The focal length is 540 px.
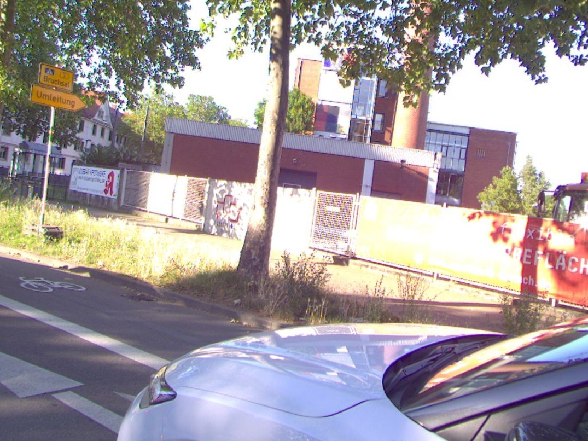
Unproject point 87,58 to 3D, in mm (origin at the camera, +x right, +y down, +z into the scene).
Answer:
(-8205, -6213, 21419)

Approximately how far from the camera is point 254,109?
5597cm

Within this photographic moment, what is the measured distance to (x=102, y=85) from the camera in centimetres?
1997

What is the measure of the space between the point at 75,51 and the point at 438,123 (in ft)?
164

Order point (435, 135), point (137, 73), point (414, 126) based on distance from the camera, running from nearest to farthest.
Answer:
point (137, 73)
point (414, 126)
point (435, 135)

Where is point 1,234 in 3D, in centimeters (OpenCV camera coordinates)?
(-589, 27, 1093)

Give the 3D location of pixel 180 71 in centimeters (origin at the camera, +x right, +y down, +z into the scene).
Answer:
(-386, -487, 1825)

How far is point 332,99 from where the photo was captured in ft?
177

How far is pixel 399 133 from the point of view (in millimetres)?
54536

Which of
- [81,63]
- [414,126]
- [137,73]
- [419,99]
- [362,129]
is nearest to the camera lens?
[419,99]

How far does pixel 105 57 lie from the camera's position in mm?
19393

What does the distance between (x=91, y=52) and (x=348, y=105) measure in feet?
123

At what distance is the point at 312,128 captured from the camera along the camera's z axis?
52.3 metres

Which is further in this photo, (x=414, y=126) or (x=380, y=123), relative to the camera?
(x=380, y=123)

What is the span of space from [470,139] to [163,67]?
49.2 meters

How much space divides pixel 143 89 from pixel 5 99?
6179 mm

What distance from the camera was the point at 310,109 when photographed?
53.0 meters

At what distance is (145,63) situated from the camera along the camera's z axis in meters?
18.5

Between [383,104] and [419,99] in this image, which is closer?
[419,99]

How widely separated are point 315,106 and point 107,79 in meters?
43.9

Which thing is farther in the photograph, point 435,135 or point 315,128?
point 435,135

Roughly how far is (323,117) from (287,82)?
4684 centimetres

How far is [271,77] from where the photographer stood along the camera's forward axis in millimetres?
8026
